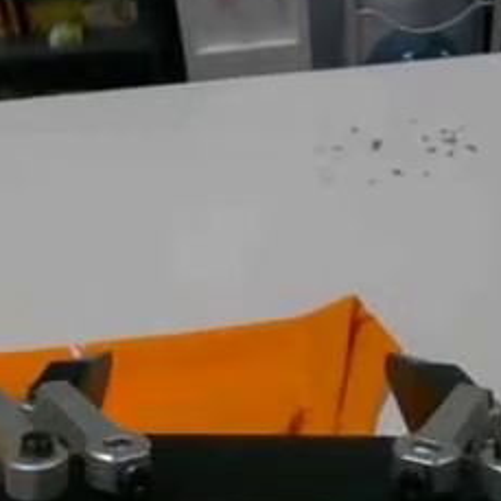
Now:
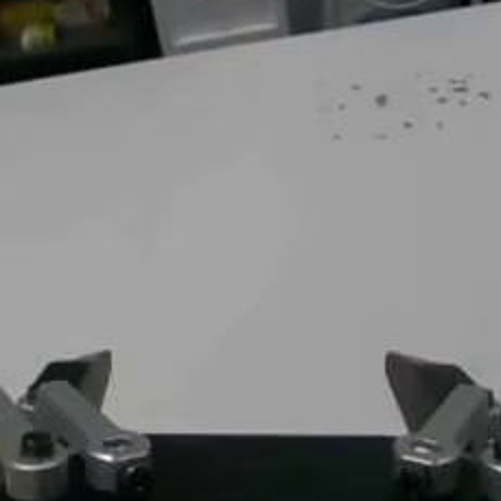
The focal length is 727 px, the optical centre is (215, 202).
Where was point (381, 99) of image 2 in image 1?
[379, 144]
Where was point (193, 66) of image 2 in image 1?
[211, 93]
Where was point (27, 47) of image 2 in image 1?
[55, 44]
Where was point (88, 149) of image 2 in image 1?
[105, 170]
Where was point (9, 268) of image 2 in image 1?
[25, 280]
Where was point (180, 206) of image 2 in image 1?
[184, 233]
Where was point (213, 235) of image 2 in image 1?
[212, 264]
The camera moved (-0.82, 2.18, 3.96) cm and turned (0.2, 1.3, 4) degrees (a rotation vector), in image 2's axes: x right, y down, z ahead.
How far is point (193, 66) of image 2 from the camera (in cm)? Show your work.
Match in image 1: (211, 93)
Lens distortion: small
With the camera's turn undone = (211, 93) rotated by (-0.2, -1.3, -4) degrees = (187, 97)
Disparity in y = 97 - 66 = 31 px
Pixels from centre = 97 - 202 = -105 px
Depth = (focal length * move down - pixels from centre * move ahead) / disparity = (727 * 2.18 - (-105) * 3.96) / 31 = (1584.86 - (-415.8)) / 31 = 2000.66 / 31 = 64.5 cm
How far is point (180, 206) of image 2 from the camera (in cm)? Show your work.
Match in image 1: (184, 233)
Lens distortion: small
With the camera's turn undone = (184, 233) rotated by (-0.2, -1.3, -4) degrees = (170, 238)
Disparity in y = 238 - 206 = 32 px
Pixels from centre = 238 - 202 = 36 px
Depth = (focal length * move down - pixels from centre * move ahead) / disparity = (727 * 2.18 - 36 * 3.96) / 32 = (1584.86 - 142.56) / 32 = 1442.3 / 32 = 45.1 cm
